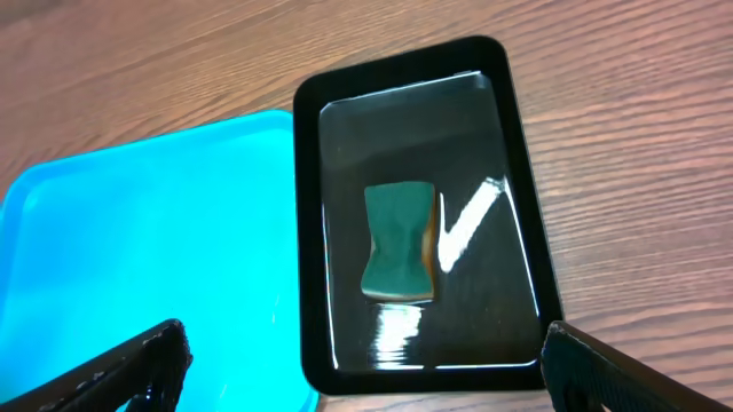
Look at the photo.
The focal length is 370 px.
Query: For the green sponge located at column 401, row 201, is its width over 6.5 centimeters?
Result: Nope
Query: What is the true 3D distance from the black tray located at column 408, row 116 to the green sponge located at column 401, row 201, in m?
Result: Measured point to point, the black tray located at column 408, row 116 and the green sponge located at column 401, row 201 are 0.094 meters apart.
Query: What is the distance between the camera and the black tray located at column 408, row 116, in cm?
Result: The distance from the camera to the black tray located at column 408, row 116 is 34.7 centimeters.
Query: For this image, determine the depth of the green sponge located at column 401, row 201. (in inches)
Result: The green sponge located at column 401, row 201 is at a depth of 11.8 inches.
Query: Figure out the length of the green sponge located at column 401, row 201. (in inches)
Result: At full length, the green sponge located at column 401, row 201 measures close to 3.7 inches.
